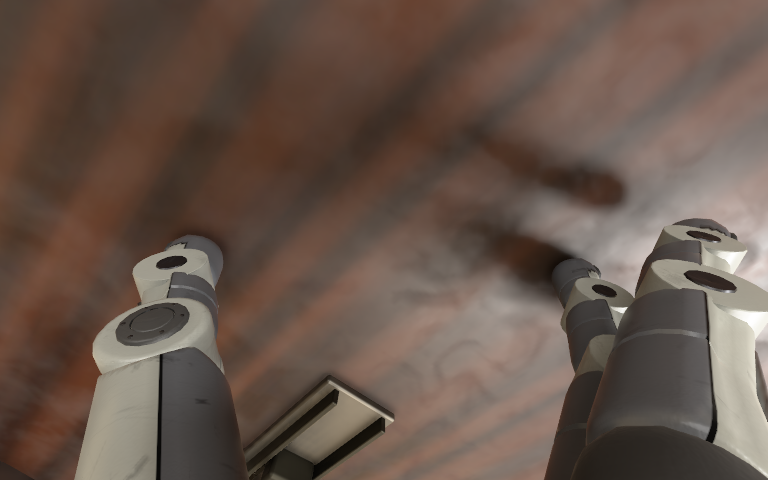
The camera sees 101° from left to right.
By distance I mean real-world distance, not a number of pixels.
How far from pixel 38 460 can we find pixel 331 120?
34.1cm

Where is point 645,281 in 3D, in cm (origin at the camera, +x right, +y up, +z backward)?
(6.9, -1.1, -8.4)

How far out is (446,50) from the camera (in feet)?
0.400

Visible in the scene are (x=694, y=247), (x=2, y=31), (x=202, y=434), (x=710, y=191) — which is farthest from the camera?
(x=710, y=191)

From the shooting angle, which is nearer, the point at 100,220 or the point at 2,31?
the point at 2,31

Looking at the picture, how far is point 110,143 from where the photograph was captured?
139mm

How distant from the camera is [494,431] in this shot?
218 mm

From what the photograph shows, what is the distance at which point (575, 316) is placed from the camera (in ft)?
0.399

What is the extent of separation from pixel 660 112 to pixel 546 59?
5.4 cm

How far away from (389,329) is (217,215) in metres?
0.109

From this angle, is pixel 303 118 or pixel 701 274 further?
pixel 303 118

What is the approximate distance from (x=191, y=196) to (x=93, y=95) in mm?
52

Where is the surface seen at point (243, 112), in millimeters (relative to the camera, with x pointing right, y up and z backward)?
(-59, 53, -132)

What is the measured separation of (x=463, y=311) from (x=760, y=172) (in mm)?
146

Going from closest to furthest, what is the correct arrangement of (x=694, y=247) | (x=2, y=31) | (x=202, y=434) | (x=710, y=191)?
(x=202, y=434) → (x=694, y=247) → (x=2, y=31) → (x=710, y=191)

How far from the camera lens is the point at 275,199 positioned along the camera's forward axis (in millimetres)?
149

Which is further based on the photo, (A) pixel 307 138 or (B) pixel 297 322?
(B) pixel 297 322

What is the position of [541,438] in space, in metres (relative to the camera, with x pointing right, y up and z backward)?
(0.110, -0.139, -0.221)

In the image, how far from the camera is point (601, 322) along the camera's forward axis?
110 millimetres

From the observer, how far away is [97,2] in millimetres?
117

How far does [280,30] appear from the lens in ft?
0.393

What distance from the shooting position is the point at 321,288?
170mm

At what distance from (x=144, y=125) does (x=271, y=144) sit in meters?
0.054
